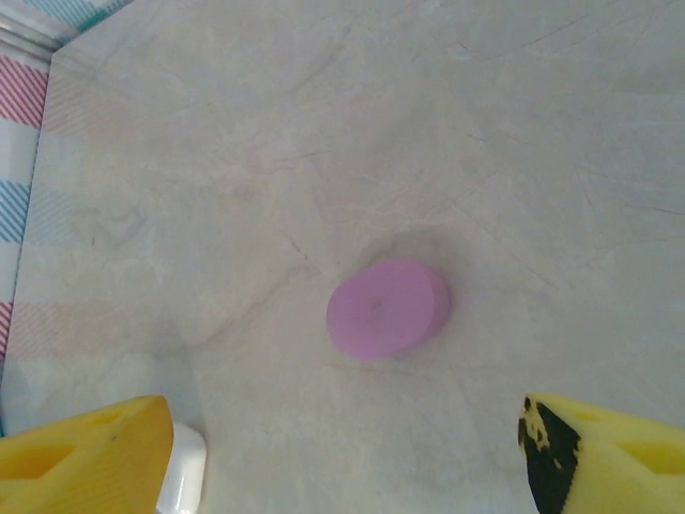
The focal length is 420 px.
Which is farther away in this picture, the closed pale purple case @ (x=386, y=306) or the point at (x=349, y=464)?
point at (x=349, y=464)
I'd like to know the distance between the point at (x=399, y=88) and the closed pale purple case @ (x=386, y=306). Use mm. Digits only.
122
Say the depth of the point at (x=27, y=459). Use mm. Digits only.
71
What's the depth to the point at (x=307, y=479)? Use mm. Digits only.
236
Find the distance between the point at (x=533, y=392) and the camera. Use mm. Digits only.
172
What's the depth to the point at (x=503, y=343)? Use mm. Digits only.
181
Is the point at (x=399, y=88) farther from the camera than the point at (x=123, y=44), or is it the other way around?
point at (x=123, y=44)
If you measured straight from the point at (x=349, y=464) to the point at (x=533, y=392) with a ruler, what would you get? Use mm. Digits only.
104
